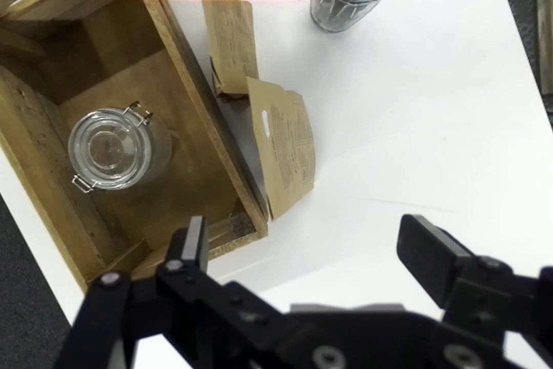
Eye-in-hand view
Within the camera frame, is the jar at (120, 140) situated up or down from the box at (56, 58)?
down
Is the jar at (120, 140) too big across to fit between gripper fingers set to 20 centimetres? Answer yes or no.
no
Determine whether the jar at (120, 140) must move left or right to become horizontally centred in the image.
right
